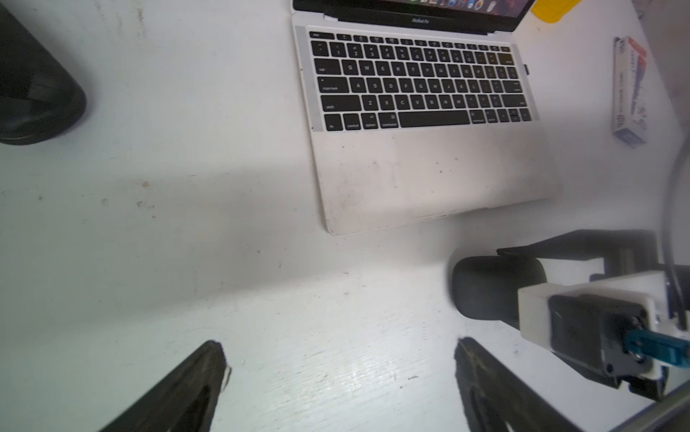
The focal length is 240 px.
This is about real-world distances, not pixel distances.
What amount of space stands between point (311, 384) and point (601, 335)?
181 millimetres

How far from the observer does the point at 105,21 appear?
0.198 m

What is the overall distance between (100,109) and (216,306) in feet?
0.547

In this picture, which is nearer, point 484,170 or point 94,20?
point 94,20

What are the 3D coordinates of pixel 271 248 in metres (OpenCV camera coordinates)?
(-0.058, 0.028, 0.201)

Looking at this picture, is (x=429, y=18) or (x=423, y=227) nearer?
(x=423, y=227)

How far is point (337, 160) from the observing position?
0.740ft

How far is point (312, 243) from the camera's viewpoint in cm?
21.1

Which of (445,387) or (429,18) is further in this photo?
(429,18)

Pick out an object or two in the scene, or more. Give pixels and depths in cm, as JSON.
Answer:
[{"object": "receiver", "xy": [527, 69], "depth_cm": 32.7}]

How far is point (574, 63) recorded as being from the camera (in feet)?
1.195

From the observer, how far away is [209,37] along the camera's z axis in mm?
219

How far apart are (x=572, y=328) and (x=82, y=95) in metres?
0.337

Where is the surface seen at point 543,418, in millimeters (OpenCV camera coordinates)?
(49, 46, 58)

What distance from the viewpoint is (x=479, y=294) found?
219mm

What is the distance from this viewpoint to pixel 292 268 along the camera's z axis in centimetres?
20.3

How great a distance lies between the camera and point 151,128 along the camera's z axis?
0.193m
